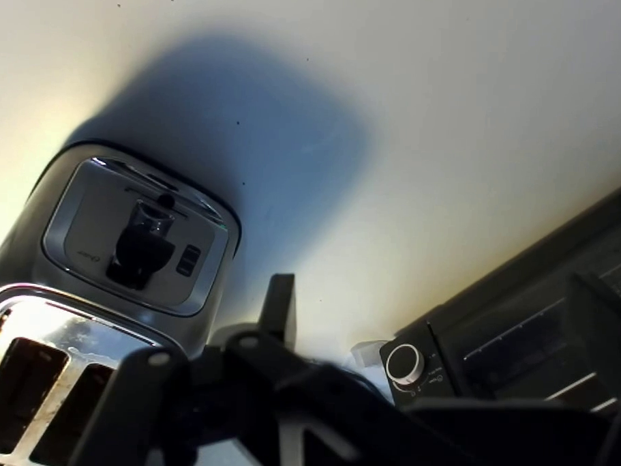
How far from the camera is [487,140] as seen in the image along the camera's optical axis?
1.547ft

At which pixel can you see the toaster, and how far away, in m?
(97, 245), 0.364 m

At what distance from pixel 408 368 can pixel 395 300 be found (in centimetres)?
8.1

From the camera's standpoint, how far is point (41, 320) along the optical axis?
0.333m

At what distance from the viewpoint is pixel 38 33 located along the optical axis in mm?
403

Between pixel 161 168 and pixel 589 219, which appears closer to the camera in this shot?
pixel 161 168

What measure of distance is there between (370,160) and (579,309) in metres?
0.343

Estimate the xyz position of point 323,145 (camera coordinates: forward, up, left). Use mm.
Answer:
(469, 82, -12)

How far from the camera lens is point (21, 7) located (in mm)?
393

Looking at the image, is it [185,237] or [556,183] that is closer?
[185,237]

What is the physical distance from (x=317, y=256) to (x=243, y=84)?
7.80 inches

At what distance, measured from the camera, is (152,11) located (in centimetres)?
39.8

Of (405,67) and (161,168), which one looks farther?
(161,168)

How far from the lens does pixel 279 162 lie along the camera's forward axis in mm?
477

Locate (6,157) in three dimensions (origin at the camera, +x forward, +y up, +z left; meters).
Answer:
(0.459, 0.066, 0.268)

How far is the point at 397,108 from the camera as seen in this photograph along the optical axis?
0.451 metres

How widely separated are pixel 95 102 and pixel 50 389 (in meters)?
0.233

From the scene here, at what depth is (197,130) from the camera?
1.494 feet
